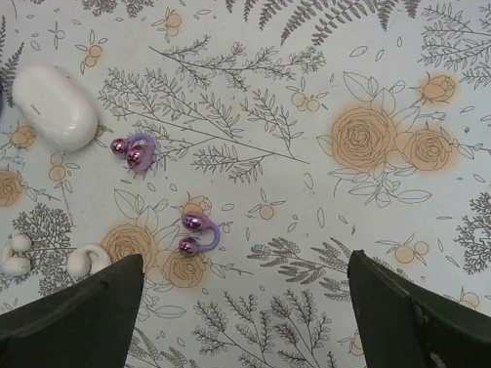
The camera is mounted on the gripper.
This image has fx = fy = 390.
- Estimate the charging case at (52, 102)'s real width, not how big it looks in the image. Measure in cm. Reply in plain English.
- The width of the charging case at (52, 102) is 4.1 cm.
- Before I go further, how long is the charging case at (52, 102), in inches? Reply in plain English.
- The true length of the charging case at (52, 102), not its pixel size, is 2.6 in.
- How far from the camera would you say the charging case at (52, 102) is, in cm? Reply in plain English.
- The range from the camera to the charging case at (52, 102) is 25.0 cm.
